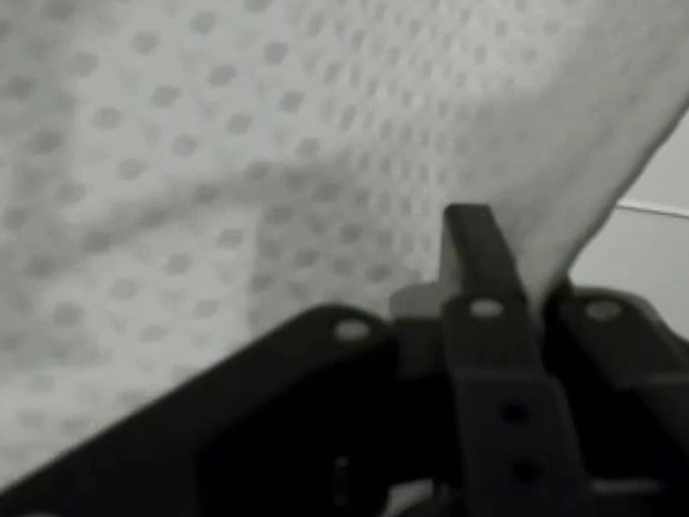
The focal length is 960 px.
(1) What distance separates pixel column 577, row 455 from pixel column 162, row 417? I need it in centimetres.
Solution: Approx. 4.3 centimetres
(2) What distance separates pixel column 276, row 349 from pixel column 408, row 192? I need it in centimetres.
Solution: Approx. 7.0 centimetres
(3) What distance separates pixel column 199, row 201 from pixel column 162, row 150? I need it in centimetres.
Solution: Approx. 1.1 centimetres
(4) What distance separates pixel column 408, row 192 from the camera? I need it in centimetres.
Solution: Approx. 18.0 centimetres
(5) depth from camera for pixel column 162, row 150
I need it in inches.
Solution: Approx. 6.3 inches
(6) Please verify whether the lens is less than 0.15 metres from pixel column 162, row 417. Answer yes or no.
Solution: Yes
